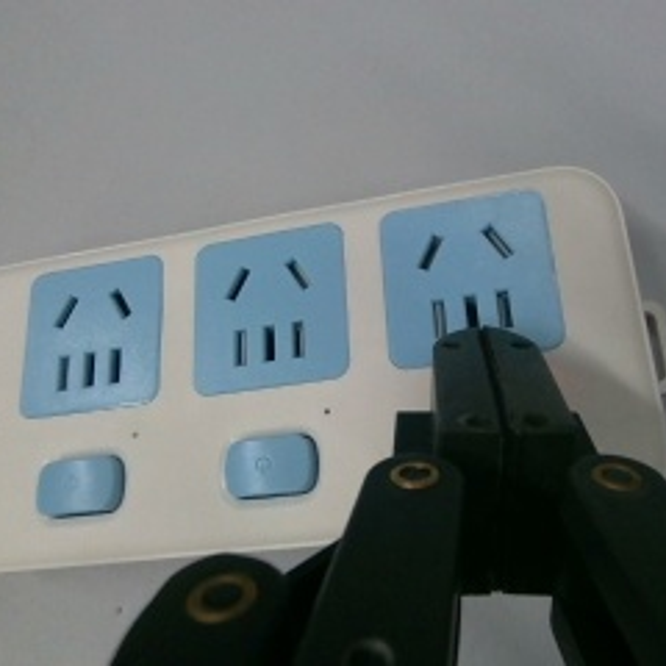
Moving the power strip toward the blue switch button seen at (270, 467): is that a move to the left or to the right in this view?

Right

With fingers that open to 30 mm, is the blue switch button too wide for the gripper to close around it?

Nope

